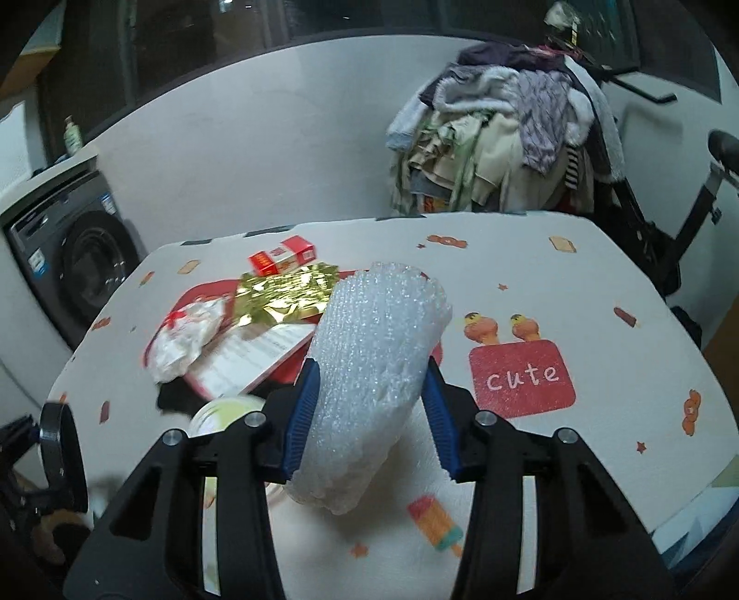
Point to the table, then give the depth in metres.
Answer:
(600, 286), 0.283 metres

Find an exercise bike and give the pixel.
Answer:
[697,219]

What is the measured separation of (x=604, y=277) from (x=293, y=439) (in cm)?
41.9

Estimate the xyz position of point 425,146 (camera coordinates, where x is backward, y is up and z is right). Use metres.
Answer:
(-0.795, 0.470, 0.173)

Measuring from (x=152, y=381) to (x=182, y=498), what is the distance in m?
0.310

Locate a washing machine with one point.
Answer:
(79, 254)

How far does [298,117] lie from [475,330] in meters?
1.027

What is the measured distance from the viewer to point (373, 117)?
954mm

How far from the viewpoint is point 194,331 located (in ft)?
0.776

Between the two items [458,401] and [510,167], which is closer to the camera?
[458,401]

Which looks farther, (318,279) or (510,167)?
(510,167)

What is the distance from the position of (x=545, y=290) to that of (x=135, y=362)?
0.542 metres

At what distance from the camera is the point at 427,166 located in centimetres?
75.1

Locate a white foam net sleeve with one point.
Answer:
(373, 369)

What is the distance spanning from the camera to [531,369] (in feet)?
0.724

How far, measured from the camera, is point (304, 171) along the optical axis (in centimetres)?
104.6

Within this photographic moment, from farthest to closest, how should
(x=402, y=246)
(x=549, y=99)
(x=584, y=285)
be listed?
(x=549, y=99)
(x=402, y=246)
(x=584, y=285)

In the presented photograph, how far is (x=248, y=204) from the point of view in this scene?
1077 millimetres

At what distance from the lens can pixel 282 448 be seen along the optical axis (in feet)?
0.216

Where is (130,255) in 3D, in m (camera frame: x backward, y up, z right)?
(-0.912, 0.178, -1.057)

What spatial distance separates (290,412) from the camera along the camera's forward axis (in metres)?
0.081
